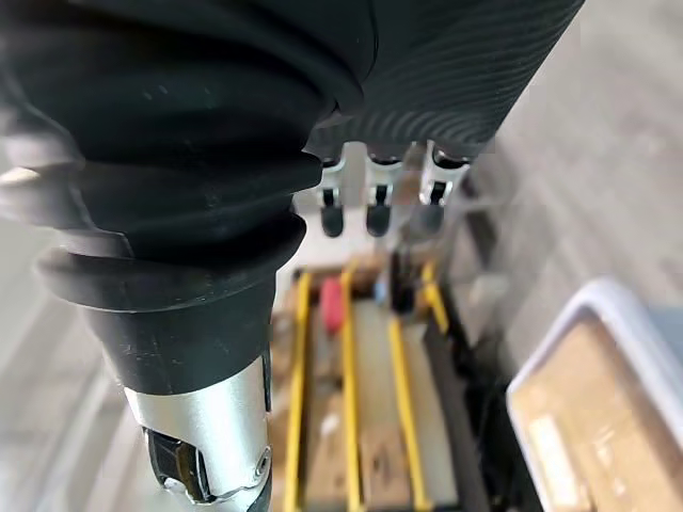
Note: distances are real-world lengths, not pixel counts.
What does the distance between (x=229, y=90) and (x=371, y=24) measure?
0.086 feet

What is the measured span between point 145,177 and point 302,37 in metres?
0.031

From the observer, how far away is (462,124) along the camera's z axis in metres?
0.085

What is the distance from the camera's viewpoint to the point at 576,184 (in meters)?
0.975

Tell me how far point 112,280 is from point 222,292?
18mm

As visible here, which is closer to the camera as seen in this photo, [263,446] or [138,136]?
[138,136]

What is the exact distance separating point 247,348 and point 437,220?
118 mm

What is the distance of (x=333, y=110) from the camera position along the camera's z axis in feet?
0.210

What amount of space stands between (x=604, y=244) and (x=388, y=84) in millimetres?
1121

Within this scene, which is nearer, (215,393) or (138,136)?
(138,136)

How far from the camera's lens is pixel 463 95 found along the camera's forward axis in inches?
2.93

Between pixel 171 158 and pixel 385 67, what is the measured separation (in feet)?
0.141

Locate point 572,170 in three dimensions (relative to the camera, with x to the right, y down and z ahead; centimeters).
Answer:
(73.1, -30.8, 98.9)

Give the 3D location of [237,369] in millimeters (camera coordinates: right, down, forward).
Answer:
(-24, 25, 81)

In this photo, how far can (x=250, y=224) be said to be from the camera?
6.3 cm

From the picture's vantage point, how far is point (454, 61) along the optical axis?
0.209 feet

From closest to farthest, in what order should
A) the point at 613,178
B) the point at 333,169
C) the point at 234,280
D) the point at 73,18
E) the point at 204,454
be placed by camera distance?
the point at 73,18
the point at 234,280
the point at 204,454
the point at 333,169
the point at 613,178

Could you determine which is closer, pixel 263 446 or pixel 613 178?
pixel 263 446

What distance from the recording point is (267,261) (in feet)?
0.212

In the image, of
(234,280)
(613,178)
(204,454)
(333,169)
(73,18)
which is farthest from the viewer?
(613,178)

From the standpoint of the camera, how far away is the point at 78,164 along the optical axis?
4.6 cm

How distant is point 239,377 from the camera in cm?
8.2

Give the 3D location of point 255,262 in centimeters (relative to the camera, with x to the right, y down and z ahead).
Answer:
(-1.5, -0.1, 6.3)
